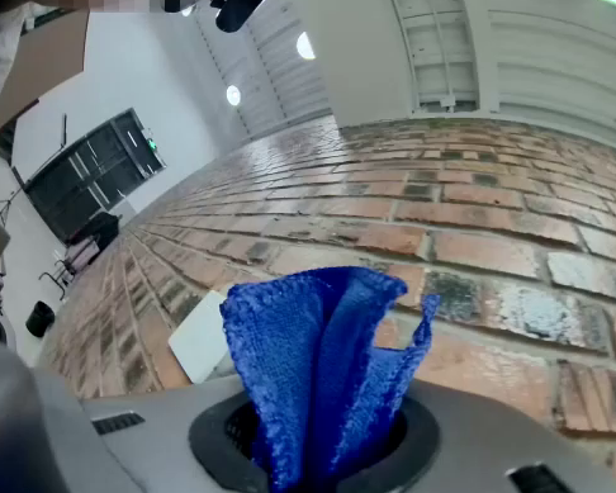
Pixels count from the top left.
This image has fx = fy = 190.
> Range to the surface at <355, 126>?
Approx. 95.0 centimeters.
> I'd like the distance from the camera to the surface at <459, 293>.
Approx. 12.6 centimeters.
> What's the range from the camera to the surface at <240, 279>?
Approx. 24.9 centimeters.
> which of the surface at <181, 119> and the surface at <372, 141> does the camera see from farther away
The surface at <181, 119>.
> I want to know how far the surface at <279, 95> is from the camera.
Approx. 352.4 centimeters.
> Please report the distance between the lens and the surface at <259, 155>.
Approx. 121.2 centimeters.
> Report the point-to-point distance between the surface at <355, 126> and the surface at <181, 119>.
Approx. 448.4 centimeters.
